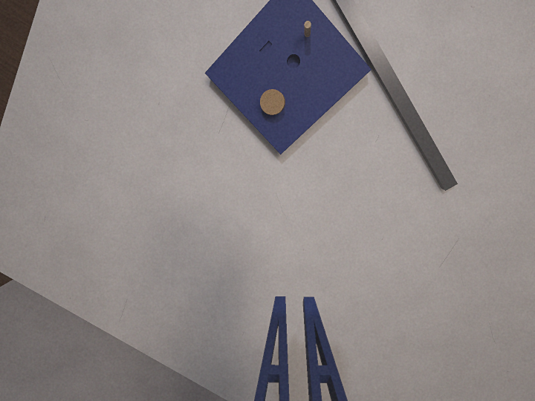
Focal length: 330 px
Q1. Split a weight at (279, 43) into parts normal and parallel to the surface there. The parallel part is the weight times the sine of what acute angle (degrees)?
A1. 0

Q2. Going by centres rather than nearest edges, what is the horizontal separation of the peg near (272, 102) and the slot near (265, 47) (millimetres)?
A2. 45

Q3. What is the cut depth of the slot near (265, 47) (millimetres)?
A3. 3

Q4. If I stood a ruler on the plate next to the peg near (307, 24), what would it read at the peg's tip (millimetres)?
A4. 32

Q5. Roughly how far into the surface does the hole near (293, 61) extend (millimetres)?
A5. 11

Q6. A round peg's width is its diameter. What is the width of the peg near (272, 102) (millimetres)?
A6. 21

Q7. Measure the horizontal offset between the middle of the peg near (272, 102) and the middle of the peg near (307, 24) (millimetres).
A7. 61

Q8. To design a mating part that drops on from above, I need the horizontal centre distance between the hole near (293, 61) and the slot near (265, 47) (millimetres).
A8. 26

